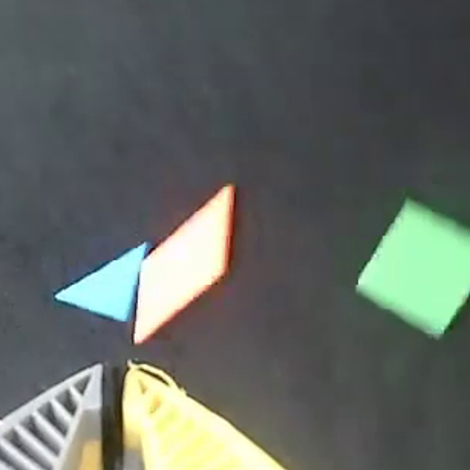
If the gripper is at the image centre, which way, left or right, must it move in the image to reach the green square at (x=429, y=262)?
right
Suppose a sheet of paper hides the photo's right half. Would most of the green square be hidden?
yes
